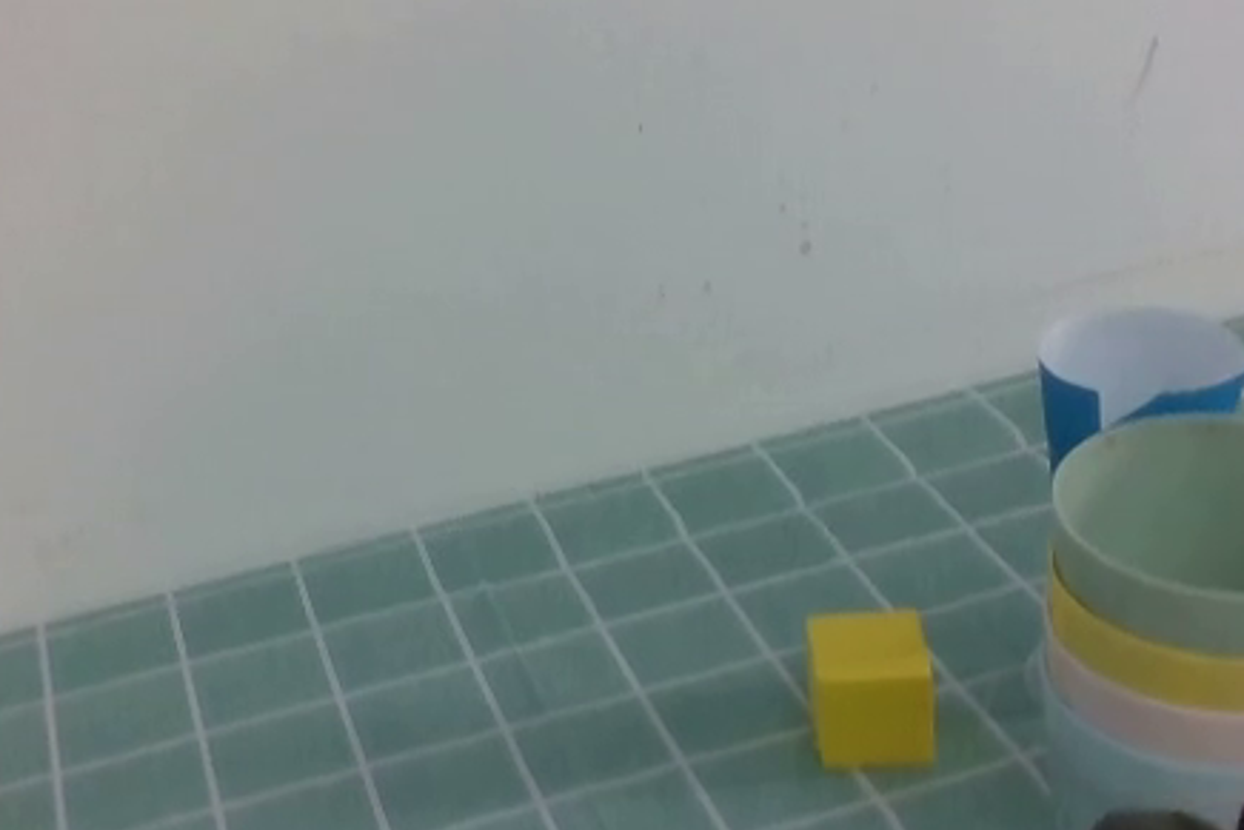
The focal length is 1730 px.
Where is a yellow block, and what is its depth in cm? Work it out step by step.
Location: (871, 660)
Opposite edges: (867, 613), (875, 767)
Size in the image = sqrt((875 - 867)**2 + (767 - 613)**2) = 154 px
True size ~ 4.9 cm
Distance from the camera = focal length * true size / size in the image = 1730 * 4.9 / 154 = 55.0 cm
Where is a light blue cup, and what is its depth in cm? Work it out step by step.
Location: (1117, 363)
Opposite edges: (1042, 400), (1237, 337)
Size in the image = sqrt((1237 - 1042)**2 + (400 - 337)**2) = 205 px
True size ~ 5.9 cm
Distance from the camera = focal length * true size / size in the image = 1730 * 5.9 / 205 = 49.8 cm
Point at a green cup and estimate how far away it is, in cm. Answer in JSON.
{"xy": [1225, 534], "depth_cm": 45.4}
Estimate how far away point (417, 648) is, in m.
0.633
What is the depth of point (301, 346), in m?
0.652
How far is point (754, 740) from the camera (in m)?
0.572
